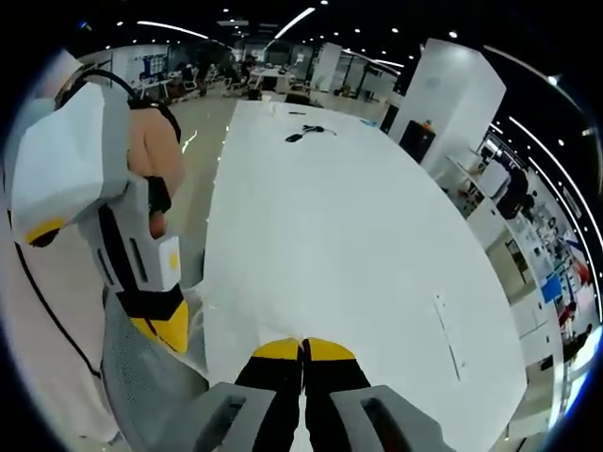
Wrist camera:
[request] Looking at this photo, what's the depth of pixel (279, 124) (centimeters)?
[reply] About 95 centimeters.
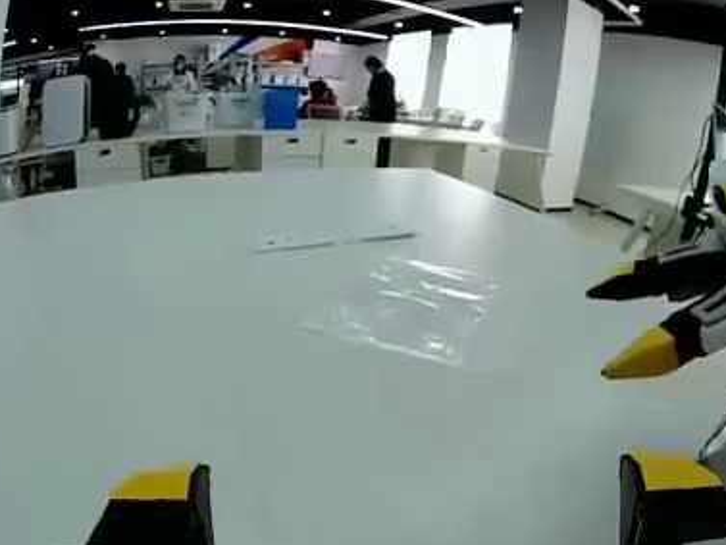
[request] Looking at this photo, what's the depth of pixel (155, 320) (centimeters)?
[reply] About 41 centimeters.
